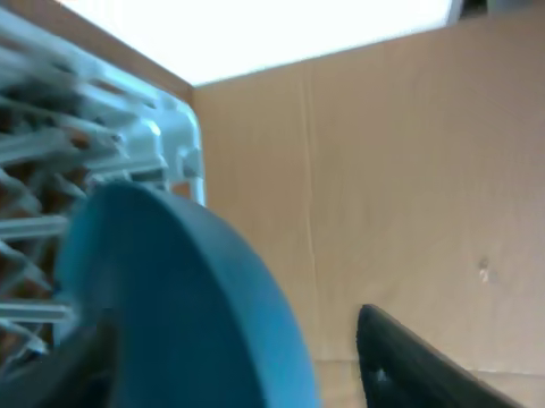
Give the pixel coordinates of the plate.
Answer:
(185, 306)

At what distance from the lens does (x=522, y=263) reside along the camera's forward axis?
0.428 meters

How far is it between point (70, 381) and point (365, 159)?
454 mm

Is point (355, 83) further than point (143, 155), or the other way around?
point (355, 83)

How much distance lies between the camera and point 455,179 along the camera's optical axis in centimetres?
44.9

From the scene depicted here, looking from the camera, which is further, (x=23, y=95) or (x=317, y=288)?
(x=317, y=288)

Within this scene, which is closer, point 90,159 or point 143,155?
point 90,159

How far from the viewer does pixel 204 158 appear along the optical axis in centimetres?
55.0

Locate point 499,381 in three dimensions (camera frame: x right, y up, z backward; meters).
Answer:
(0.251, -0.198, -0.432)

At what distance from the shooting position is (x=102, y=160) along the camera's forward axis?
0.321 meters

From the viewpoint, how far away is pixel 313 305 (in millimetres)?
494

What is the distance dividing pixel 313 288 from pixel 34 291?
333 millimetres

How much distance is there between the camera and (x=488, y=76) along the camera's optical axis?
1.450ft

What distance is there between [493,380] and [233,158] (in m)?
0.415

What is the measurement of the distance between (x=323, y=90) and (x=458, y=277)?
0.284m

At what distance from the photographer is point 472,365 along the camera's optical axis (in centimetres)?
44.0

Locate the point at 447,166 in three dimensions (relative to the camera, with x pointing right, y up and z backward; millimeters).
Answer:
(205, 45, -451)

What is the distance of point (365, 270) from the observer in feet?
1.559
